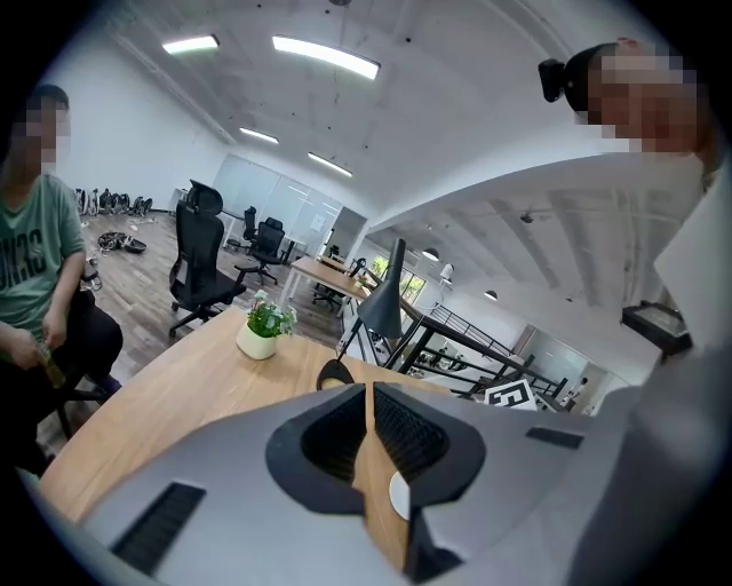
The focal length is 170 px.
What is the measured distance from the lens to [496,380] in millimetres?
1715

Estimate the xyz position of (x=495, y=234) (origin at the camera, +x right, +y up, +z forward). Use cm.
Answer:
(304.6, 147.5, 346.0)

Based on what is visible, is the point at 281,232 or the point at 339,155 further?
the point at 339,155

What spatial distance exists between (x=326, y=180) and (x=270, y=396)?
18.061ft

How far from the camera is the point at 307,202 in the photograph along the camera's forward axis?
14.763ft

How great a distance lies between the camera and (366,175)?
14.136 feet

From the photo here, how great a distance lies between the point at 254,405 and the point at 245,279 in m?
2.757

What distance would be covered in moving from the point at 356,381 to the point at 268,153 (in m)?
6.133

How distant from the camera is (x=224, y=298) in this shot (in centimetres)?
108.5

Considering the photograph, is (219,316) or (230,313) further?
(230,313)

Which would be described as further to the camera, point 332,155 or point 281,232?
point 332,155

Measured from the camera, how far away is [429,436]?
5.7 cm

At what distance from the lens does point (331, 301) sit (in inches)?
128.59

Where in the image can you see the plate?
[397, 496]

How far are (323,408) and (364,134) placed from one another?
453.9 cm

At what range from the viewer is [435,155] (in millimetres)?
2468

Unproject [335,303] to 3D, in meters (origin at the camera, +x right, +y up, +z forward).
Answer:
(-0.654, -0.167, 3.402)

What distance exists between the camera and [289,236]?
4604 mm
